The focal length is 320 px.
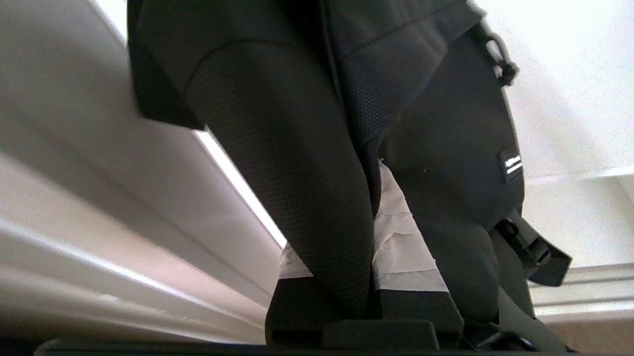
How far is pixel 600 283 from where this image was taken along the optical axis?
70.1cm

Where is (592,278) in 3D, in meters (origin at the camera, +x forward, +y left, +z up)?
(0.707, -0.613, -0.216)

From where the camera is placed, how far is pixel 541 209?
79.9 centimetres

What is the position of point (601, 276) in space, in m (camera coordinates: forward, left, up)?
(0.707, -0.632, -0.213)

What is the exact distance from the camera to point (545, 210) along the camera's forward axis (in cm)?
79.6

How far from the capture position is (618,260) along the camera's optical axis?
71.7 cm

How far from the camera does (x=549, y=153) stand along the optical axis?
1.305 ft

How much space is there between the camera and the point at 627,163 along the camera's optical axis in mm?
375

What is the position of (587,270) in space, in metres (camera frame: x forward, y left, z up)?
(0.716, -0.609, -0.202)

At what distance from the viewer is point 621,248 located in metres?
0.727

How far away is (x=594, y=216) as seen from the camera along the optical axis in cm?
77.2

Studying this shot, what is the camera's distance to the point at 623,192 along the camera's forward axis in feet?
2.596
